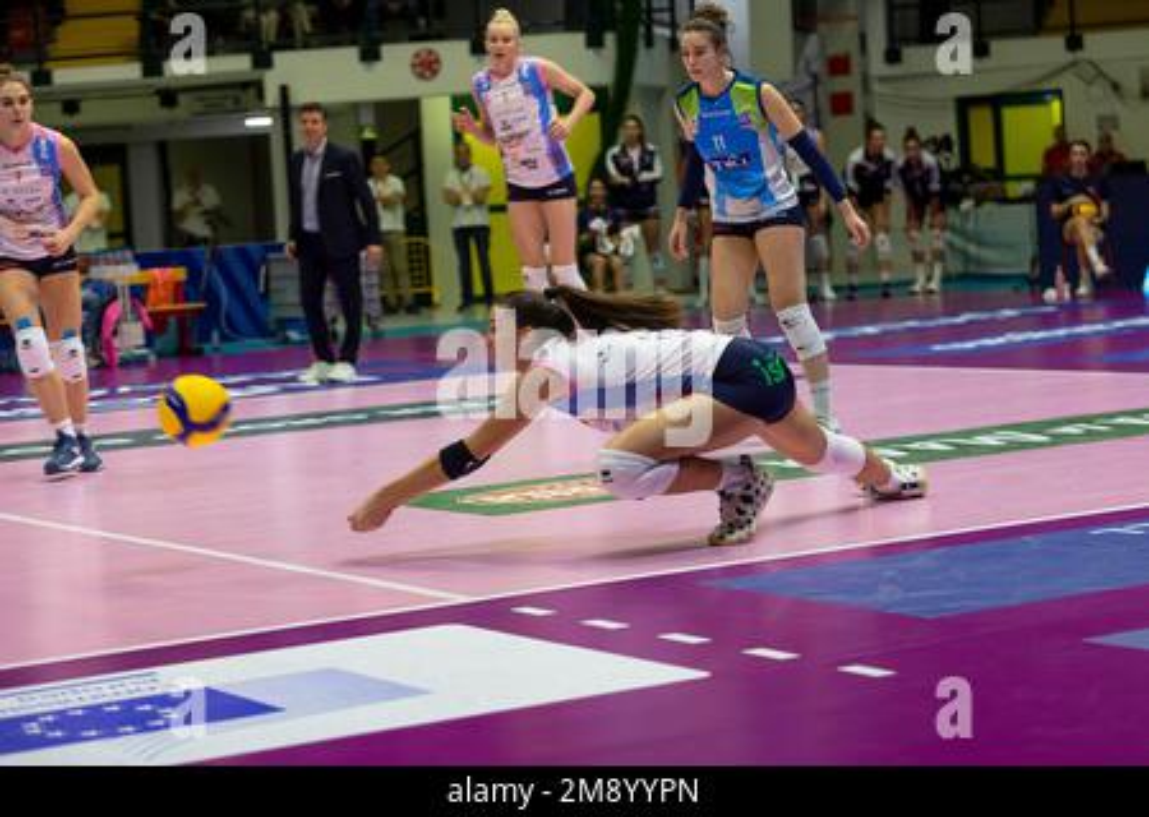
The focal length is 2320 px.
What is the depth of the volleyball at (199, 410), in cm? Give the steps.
Edge pixels: (157, 410), (232, 410)
Actual size ≈ 29.3 cm
Size in pixels = 232 - 157 = 75 px
Depth = focal length · actual size / size in pixels = 2320 · 29.3 / 75 = 906.3 cm
